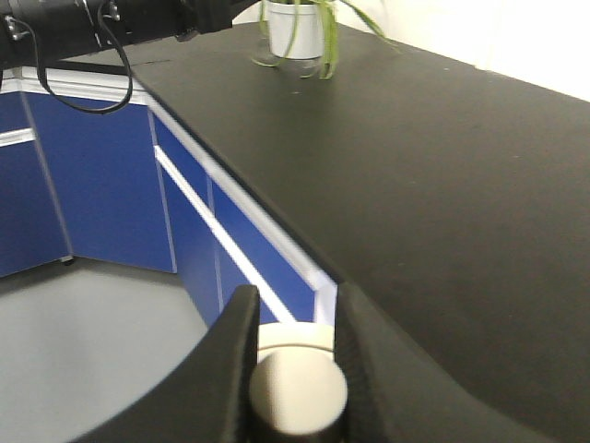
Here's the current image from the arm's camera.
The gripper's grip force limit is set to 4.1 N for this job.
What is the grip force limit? 4.1 N
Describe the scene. A long dark countertop runs across the view above blue cabinets with pale trim, beside a plain grey floor. A green plant in a white pot stands near the far end, and a black device with a looped cable is at the upper left. Dark gripper fingers and a pale rounded object are at the bottom.
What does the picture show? A dark countertop over blue cabinets, with a potted plant at the far end, a black device at the upper left and a pale rounded object between dark gripper fingers at the bottom.
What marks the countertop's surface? Small faint specks
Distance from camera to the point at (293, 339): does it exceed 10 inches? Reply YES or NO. NO
